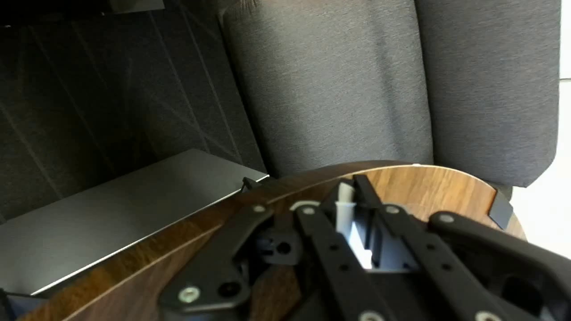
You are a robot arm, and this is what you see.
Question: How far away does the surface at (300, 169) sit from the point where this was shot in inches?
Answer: 42.2

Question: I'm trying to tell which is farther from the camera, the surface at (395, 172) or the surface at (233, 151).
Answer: surface at (233, 151)

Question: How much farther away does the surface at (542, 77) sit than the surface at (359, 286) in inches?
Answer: 38.2

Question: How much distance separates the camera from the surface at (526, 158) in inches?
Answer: 47.1

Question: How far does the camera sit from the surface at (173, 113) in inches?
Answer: 41.9

